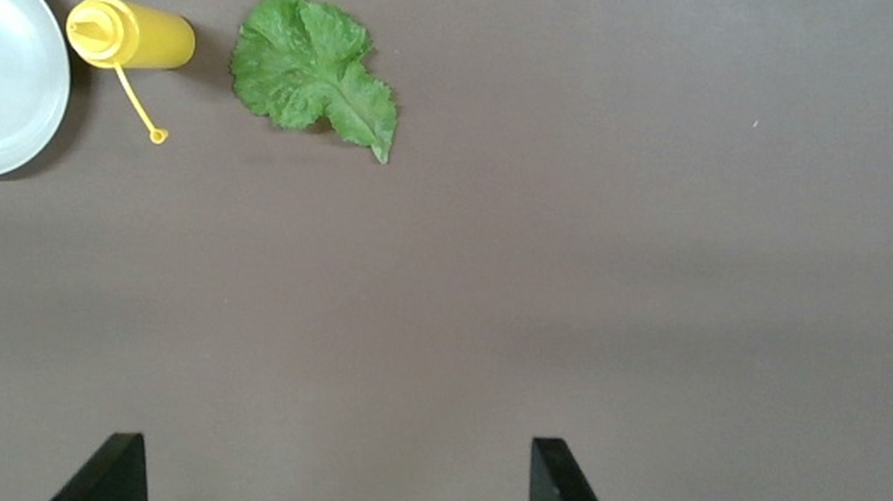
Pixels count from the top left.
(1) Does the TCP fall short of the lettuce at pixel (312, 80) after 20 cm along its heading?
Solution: Yes
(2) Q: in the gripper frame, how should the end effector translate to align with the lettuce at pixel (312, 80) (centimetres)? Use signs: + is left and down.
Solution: [4.9, -12.8]
